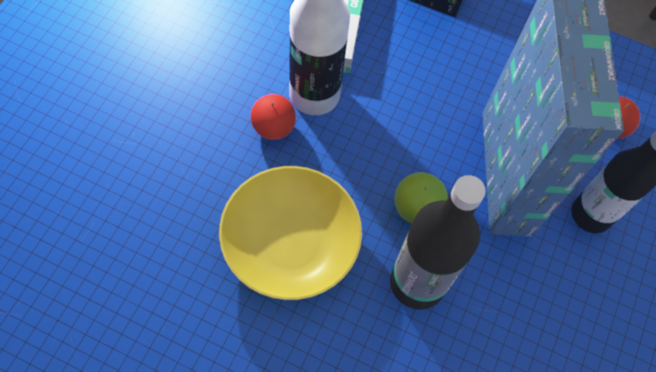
The direct distance between the bowl seen at x=290, y=232 and the spot at x=280, y=241 works out to 1.8 centimeters.
The direct distance between the box seen at x=549, y=114 and the spot at x=620, y=187 works out to 18.4 centimeters.
The direct distance between the spot at x=483, y=172 and the spot at x=637, y=206 works out to 22.2 centimeters.
The direct distance between the bottle seen at x=438, y=246 and the spot at x=280, y=251 works out to 27.3 centimeters.
